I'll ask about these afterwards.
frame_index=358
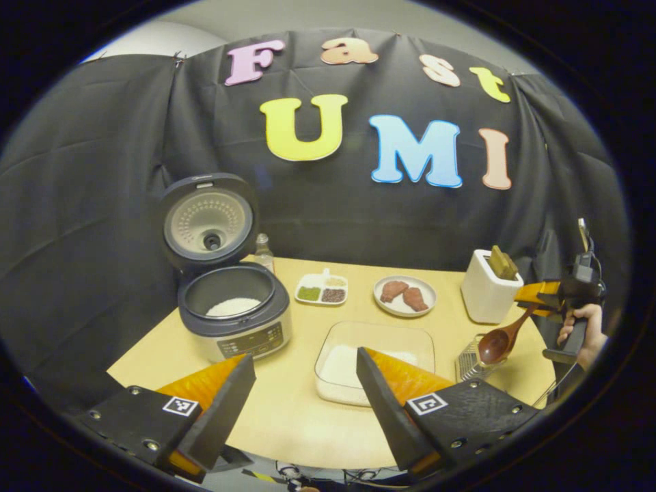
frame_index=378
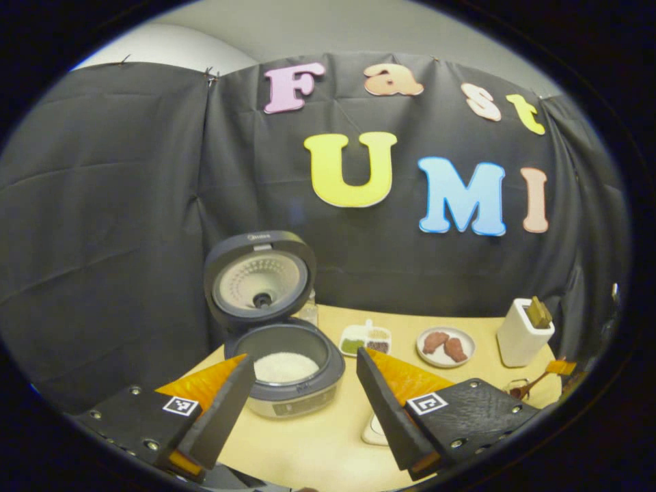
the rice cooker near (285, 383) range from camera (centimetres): 32.2
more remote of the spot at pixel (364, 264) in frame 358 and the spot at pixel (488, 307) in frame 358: spot at pixel (364, 264) in frame 358
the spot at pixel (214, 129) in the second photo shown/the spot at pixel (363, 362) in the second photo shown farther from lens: spot at pixel (214, 129) in the second photo shown
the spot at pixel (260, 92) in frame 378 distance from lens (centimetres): 77.9
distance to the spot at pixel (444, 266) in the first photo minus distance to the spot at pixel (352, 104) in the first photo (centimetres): 21.5
